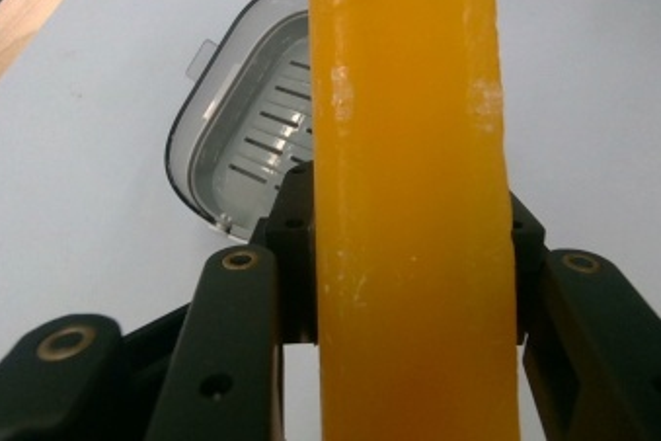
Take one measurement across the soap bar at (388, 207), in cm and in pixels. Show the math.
Physical size ≈ 3.4 cm
Edge pixels: (317, 209), (508, 204)
Apparent size = sqrt((508 - 317)^2 + (209 - 204)^2) = 191 px
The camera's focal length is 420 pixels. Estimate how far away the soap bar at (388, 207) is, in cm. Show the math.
Distance = focal length * physical size / apparent size = 420 * 3.4 / 191 = 7.5 cm
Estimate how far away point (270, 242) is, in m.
0.083
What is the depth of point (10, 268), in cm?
24.5
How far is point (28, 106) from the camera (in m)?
0.266
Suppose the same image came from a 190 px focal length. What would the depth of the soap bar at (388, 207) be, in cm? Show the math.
Distance = focal length * physical size / apparent size = 190 * 3.4 / 191 = 3.4 cm
